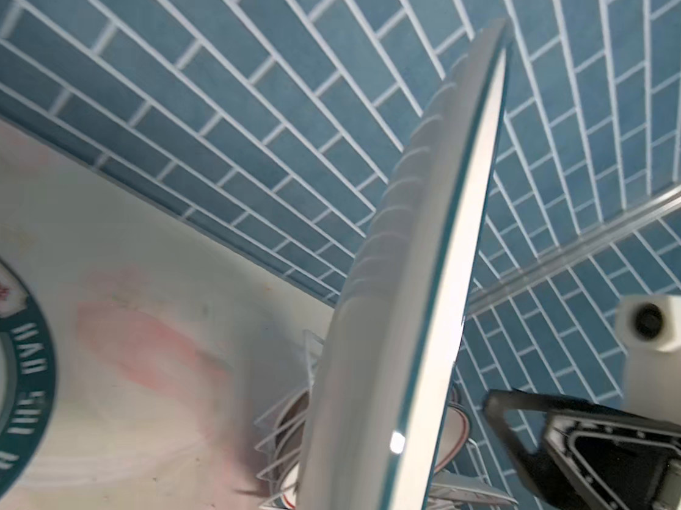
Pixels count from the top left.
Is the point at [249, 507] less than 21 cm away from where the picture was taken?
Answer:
No.
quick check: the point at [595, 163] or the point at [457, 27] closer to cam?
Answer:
The point at [457, 27].
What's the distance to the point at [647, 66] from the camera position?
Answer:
59.7 cm.
